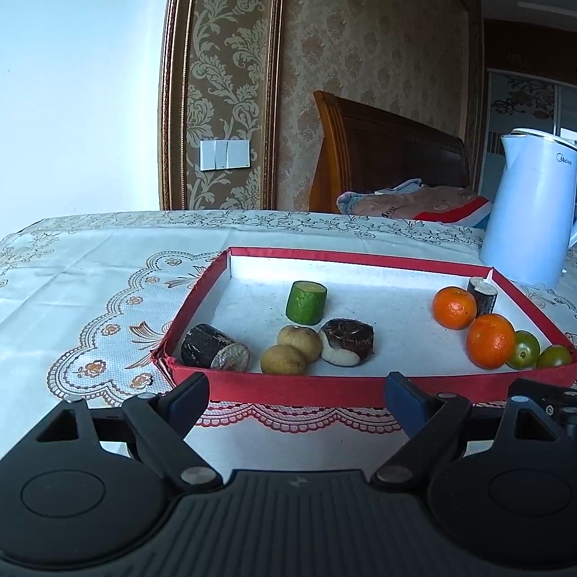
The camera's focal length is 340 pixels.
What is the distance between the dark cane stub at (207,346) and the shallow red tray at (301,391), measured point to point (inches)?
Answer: 2.5
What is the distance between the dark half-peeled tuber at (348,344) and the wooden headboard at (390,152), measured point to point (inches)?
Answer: 58.6
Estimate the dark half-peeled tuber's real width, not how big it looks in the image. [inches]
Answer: 1.5
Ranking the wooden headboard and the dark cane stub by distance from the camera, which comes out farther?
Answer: wooden headboard
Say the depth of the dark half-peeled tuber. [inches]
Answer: 9.1
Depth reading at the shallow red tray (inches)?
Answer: 7.5
